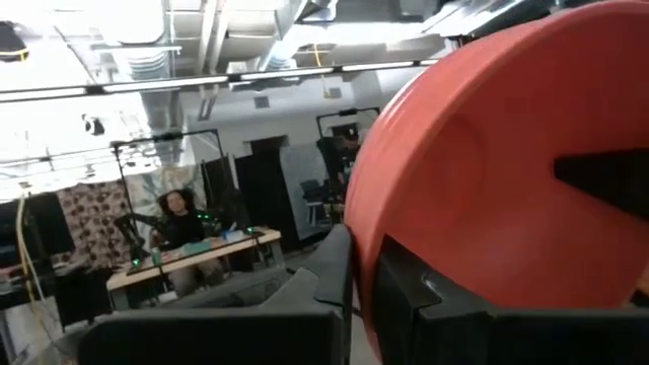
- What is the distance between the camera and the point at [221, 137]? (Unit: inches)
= 143.1
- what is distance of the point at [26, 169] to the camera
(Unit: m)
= 2.976
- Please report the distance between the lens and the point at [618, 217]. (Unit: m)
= 0.147
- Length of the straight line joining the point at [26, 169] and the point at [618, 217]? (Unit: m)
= 4.049
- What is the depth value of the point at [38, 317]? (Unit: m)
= 2.438
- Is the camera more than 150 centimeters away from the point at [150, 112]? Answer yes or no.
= Yes.
